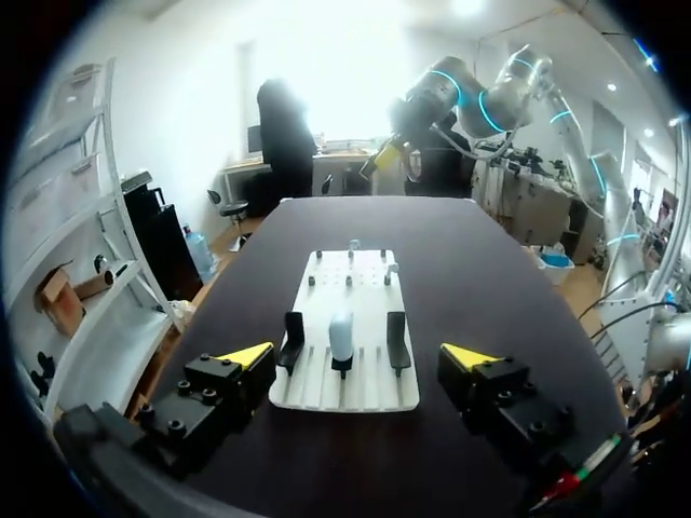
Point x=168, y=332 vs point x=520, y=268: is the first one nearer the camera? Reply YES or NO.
NO

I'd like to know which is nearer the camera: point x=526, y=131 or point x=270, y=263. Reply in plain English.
Point x=270, y=263 sits closer.

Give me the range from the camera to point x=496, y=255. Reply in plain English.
Somewhere near 42.5 cm.

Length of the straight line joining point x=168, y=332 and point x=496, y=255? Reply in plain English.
Close to 179.0 cm.

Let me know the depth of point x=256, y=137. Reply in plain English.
Approximately 221.7 cm.

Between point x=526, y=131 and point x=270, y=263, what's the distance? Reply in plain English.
Roughly 303.8 cm in a straight line.

